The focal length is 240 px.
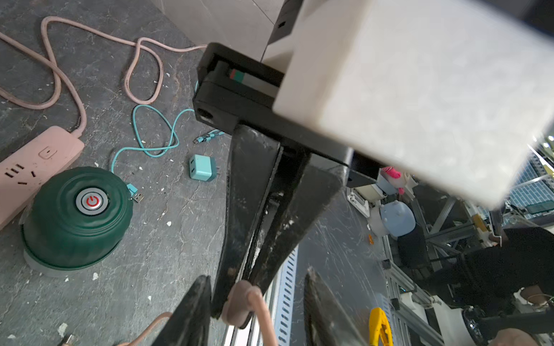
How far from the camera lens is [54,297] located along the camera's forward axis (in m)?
0.25

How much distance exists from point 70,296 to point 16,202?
0.11 metres

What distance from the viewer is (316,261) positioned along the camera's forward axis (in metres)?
0.60

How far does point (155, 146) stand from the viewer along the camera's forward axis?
0.41m

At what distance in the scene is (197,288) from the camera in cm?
8.6

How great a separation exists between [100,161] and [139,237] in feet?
0.40

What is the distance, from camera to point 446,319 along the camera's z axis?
87.3cm

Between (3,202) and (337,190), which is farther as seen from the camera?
(3,202)

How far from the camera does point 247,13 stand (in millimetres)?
635

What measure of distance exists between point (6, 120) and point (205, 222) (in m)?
0.30

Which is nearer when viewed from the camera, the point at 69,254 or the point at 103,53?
the point at 69,254

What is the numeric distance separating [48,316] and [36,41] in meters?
0.38

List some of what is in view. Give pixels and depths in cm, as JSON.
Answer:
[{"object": "green grinder", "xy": [78, 220], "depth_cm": 20.1}]

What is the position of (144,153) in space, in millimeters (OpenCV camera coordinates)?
(-228, -33, 392)

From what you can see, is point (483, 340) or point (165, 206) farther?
point (483, 340)

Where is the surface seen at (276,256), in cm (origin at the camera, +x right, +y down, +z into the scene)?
(-0.1, 3.4, 10.8)

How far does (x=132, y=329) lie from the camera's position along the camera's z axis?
289mm

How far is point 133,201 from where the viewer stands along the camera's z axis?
350 mm
